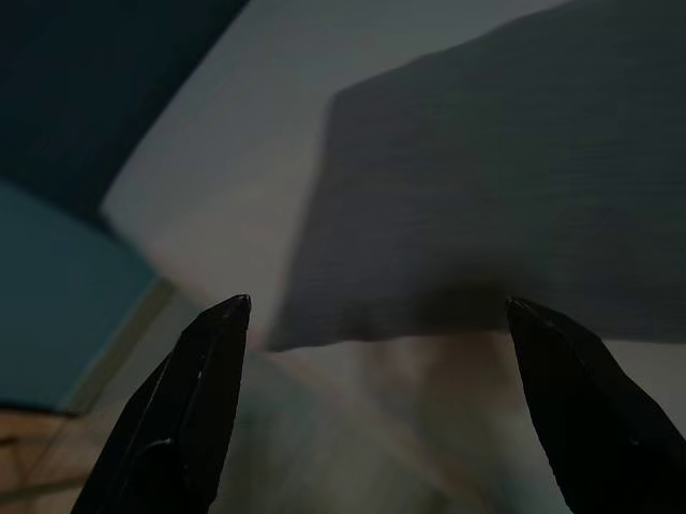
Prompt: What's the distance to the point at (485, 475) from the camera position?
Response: 25.2 centimetres or so.

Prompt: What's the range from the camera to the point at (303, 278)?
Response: It's about 38.3 centimetres away.

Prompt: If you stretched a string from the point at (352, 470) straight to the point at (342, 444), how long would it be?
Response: I get 4.7 centimetres.

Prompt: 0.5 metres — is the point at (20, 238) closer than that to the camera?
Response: no

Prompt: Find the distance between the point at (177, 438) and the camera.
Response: 6.7 centimetres, roughly.

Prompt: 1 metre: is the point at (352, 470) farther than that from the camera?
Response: no

